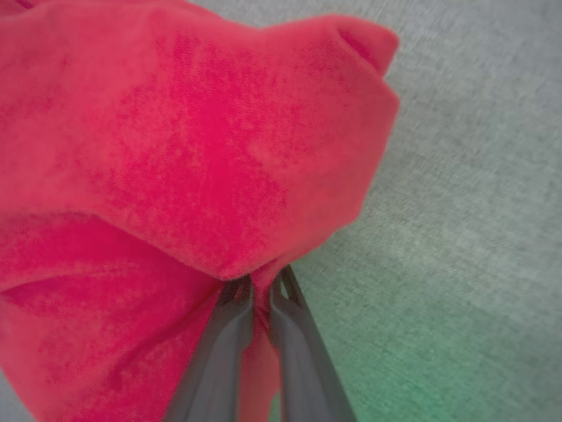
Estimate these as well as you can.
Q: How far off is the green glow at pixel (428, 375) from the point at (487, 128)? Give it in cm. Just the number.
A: 8.5
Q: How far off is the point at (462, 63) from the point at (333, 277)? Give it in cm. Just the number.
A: 8.9
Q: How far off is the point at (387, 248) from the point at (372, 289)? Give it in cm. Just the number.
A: 1.5
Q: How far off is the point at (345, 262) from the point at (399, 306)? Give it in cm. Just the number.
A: 2.2
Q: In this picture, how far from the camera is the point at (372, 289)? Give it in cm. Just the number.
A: 10.0
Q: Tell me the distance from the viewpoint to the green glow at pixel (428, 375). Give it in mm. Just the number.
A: 96
